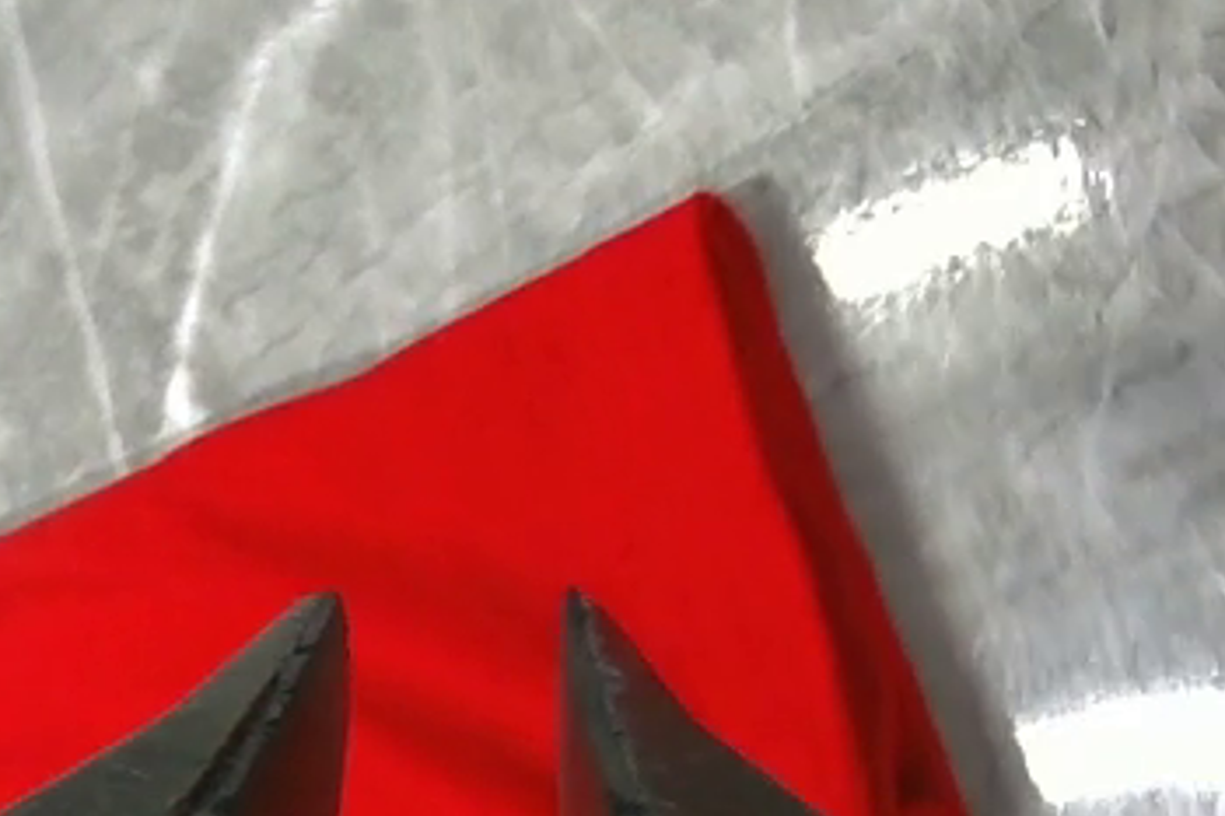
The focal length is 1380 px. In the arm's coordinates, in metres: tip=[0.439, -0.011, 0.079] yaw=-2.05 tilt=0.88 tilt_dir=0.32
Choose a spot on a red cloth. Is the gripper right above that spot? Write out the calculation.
Red cloth: at (603, 432)
Where the gripper would land: (751, 488)
Gap right in the picture ≈ -0.026 m
Gap up in the picture ≈ 0.003 m
Picture right, in the arm's axes = (cos(yaw), sin(yaw)) = (cos(-2.05), sin(-2.05)) = (-0.461, -0.887)
Picture up, in the arm's axes = (-sin(yaw), cos(yaw)) = (0.887, -0.461)
Move = gap right × picture right + gap up × picture up = -0.026 × (-0.461, -0.887) + 0.003 × (0.887, -0.461) = (0.015, 0.022) m
Goal = tip + move = (0.439, -0.011) + (0.015, 0.022) = (0.454, 0.011) m
Length of the move = √(0.015² + 0.022²) = 0.027 m
Lined up (within 0.02 m)? 0.027 ≥ 0.02, so no
